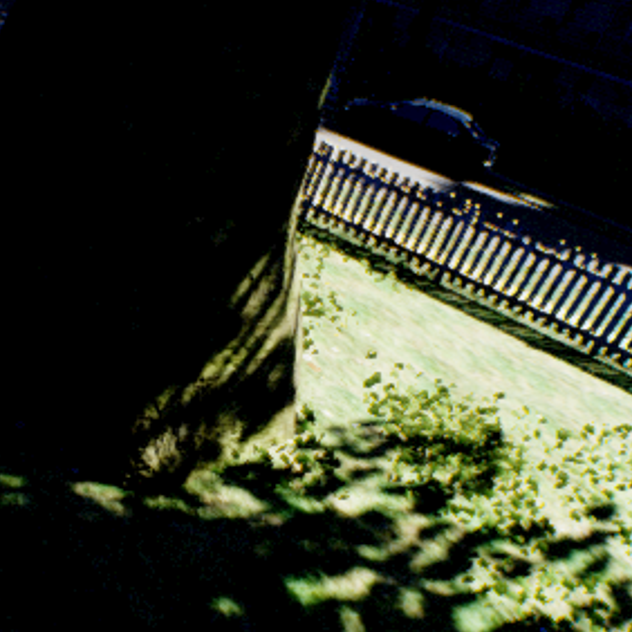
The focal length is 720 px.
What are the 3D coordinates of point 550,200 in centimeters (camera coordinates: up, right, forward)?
(353, 711, 2524)

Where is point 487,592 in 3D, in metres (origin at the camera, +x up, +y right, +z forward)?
(-2.05, 1.21, 5.47)

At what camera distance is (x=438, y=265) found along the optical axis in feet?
40.4

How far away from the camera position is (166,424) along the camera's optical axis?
16.0ft

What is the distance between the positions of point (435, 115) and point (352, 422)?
17760mm

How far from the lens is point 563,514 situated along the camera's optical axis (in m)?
7.02

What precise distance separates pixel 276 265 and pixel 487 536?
290 cm

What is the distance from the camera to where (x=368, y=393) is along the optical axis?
7694 millimetres

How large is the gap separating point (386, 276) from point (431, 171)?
12.1 meters

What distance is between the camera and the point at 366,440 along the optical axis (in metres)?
6.78

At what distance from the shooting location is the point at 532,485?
282 inches

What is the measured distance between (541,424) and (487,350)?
178 cm

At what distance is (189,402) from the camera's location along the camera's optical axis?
4997 millimetres

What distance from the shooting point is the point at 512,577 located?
19.0ft

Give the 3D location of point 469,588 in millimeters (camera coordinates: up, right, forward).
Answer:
(-2013, 1075, 5435)

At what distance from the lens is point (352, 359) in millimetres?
8307
